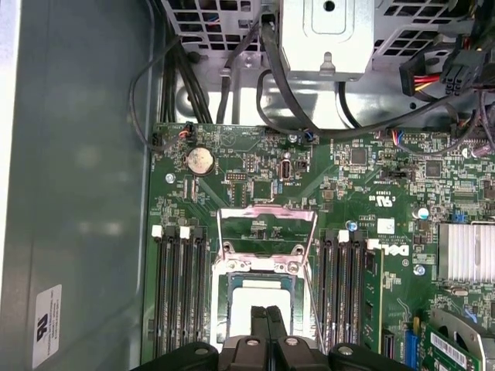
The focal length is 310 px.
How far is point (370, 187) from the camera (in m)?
0.24
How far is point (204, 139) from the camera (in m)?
0.24
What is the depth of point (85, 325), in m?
0.16
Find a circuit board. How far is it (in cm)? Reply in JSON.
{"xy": [366, 189], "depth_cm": 23.7}
